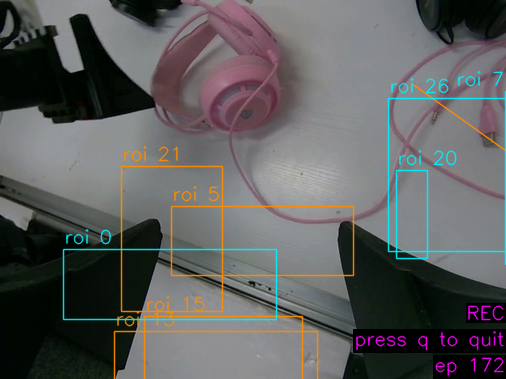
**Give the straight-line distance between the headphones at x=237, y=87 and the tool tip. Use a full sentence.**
Distance from the claw tips to the headphones at x=237, y=87 is estimated at 246 mm.

